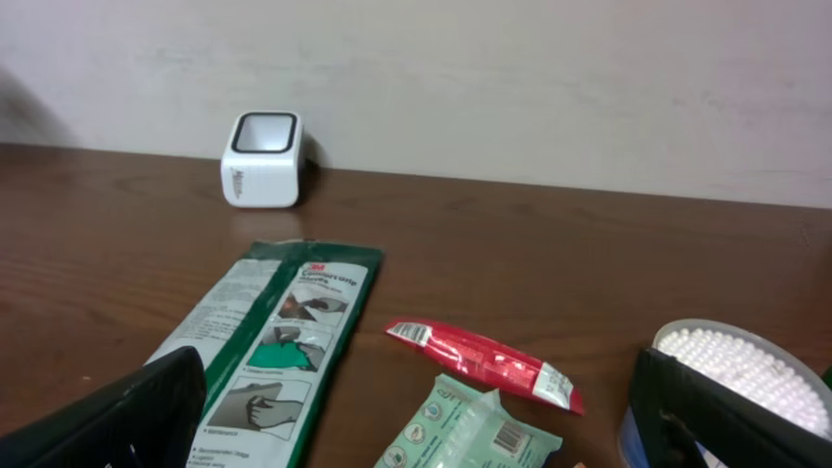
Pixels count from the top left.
How distant is the pale green packet at (460, 434) from the gripper fingertips? Report lengths in inches. Leave out the unit.

6.4

